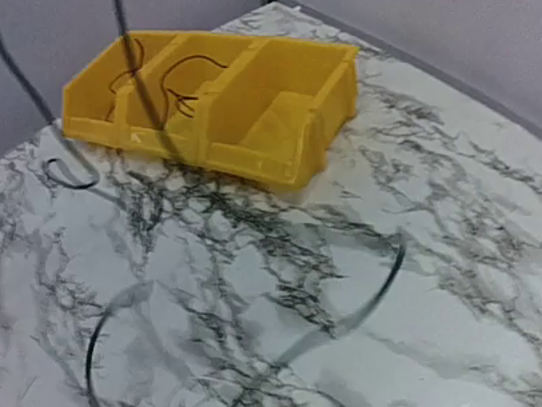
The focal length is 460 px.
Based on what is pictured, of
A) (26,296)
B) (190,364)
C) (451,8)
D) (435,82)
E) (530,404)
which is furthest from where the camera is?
(435,82)

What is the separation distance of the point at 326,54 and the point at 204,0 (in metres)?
0.39

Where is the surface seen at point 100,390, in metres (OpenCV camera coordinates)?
(-0.151, 0.160, 0.362)

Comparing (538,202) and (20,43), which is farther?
(20,43)

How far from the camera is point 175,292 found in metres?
0.41

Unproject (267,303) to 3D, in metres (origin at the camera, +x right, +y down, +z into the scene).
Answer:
(-0.003, 0.085, 0.388)

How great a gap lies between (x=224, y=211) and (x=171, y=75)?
21.5 cm

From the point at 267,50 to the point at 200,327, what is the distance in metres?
0.33

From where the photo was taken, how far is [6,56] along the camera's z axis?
63.1 centimetres

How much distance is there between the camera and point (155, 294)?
0.42 metres

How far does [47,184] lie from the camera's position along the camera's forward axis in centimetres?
56.7

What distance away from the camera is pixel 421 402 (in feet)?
1.00

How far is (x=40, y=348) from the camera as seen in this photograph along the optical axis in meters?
0.40

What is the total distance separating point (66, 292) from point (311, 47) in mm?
378

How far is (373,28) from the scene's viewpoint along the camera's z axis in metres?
0.66

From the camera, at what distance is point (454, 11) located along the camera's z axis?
0.50m

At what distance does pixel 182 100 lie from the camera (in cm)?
59.7

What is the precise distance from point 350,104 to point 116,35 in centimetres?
45.5

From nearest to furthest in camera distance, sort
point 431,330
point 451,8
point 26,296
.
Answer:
point 431,330 < point 26,296 < point 451,8

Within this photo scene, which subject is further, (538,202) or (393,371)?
(538,202)

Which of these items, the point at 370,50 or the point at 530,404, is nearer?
the point at 530,404

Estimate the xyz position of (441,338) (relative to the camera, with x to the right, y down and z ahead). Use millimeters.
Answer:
(134, 105, 335)

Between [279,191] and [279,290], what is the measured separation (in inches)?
4.57
